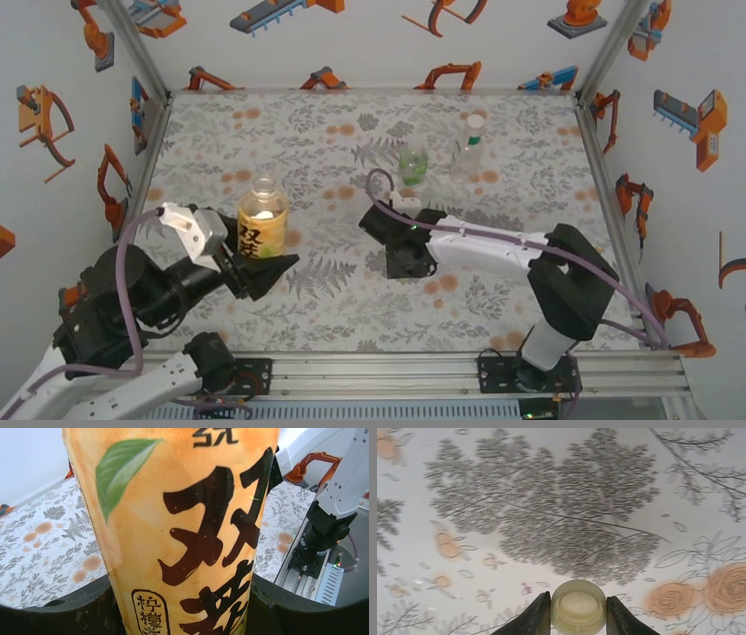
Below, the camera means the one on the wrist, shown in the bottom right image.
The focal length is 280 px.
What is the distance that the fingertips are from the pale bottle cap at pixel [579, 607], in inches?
0.3 in
